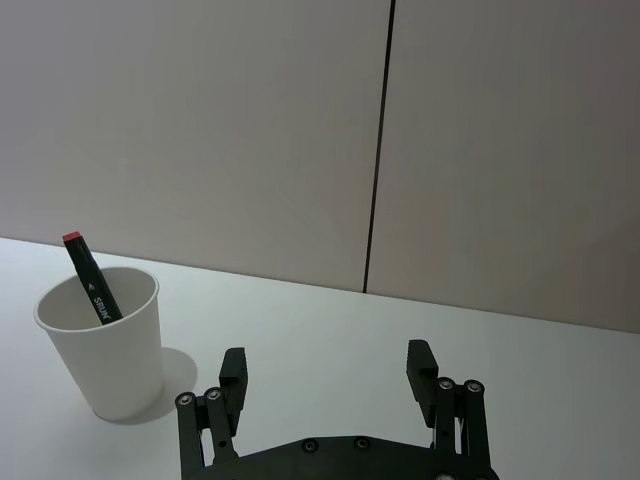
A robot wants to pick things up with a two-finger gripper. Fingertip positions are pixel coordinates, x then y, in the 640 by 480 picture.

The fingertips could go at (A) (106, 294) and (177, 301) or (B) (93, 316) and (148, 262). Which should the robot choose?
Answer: B

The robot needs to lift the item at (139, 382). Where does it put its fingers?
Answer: [[25, 330], [103, 261]]

